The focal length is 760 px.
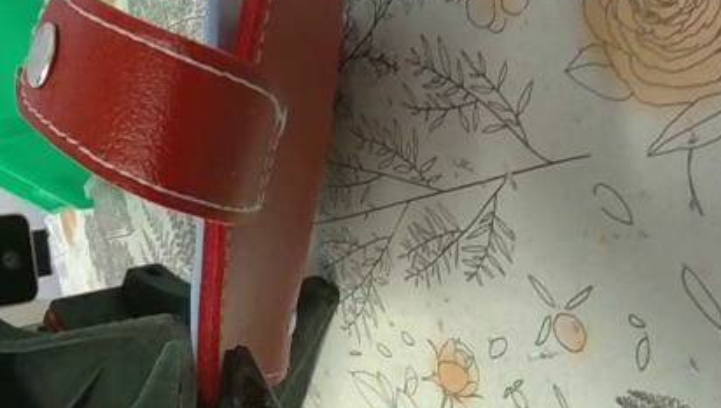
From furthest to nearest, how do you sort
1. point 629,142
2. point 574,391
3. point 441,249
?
point 441,249
point 574,391
point 629,142

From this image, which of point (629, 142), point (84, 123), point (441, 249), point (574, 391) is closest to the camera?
point (84, 123)

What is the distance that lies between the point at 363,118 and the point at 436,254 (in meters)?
0.05

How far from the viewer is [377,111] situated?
0.23m

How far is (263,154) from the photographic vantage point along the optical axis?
0.11 meters

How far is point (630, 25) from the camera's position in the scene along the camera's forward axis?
156 millimetres

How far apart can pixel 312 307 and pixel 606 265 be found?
122mm

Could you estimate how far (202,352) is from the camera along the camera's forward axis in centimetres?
12.0

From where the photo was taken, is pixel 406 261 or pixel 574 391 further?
pixel 406 261

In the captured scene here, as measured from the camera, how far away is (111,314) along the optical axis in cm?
31.6

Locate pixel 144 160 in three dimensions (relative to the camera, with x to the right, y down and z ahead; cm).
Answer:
(-2.9, -0.6, 9.9)

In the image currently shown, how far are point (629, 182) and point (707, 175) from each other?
0.053 ft

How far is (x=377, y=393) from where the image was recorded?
260mm

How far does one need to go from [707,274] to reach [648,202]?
0.68 inches

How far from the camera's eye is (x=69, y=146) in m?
0.10

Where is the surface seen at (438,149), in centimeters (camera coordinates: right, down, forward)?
(2.0, -1.4, 20.9)

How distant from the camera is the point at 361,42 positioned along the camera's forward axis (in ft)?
0.75

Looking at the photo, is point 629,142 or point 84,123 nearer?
point 84,123

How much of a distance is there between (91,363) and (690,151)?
0.17m

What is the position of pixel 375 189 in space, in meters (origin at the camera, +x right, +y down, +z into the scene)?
(0.004, -0.004, 0.237)

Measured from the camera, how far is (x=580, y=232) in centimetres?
17.6

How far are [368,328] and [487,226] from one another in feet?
0.24

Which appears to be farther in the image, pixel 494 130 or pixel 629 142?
pixel 494 130
